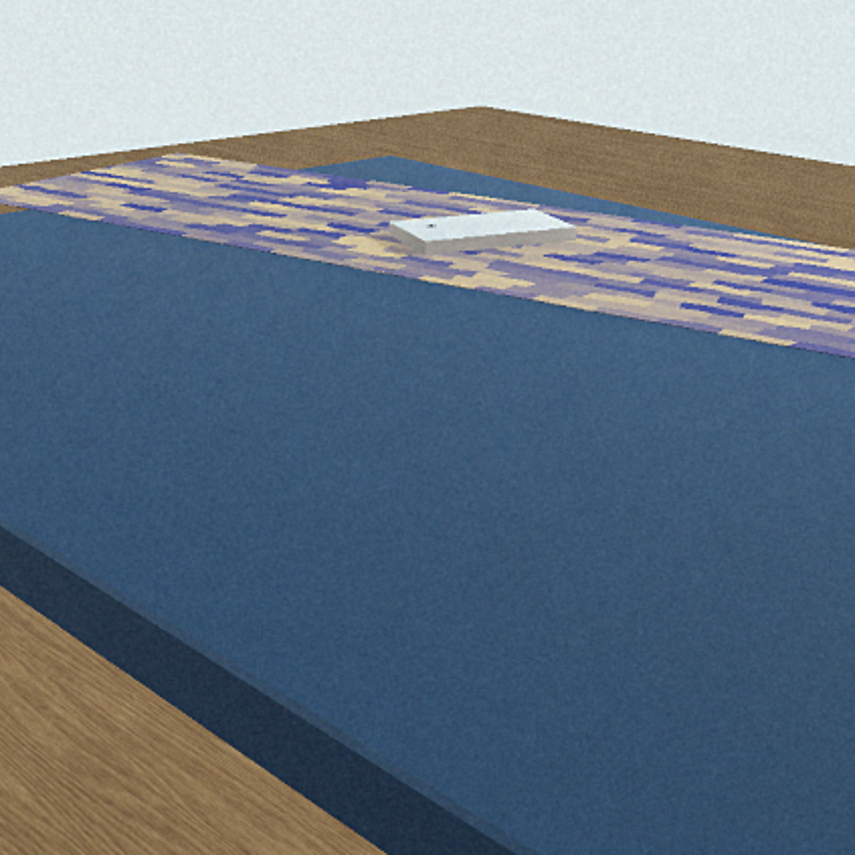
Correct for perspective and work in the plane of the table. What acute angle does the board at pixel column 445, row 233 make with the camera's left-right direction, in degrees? 24°
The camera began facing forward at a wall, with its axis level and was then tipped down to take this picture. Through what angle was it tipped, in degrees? 21°
